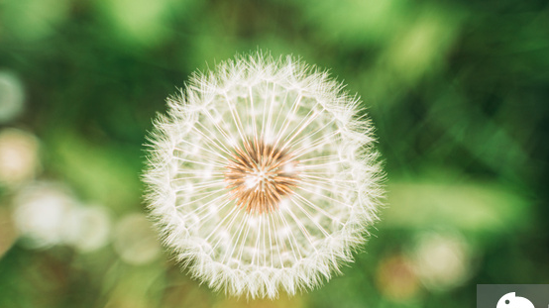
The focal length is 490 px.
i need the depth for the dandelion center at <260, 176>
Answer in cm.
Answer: 8.9
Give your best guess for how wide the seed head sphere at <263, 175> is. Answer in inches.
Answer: 1.8
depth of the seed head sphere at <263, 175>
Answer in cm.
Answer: 8.9
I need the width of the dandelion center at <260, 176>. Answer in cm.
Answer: 1.3
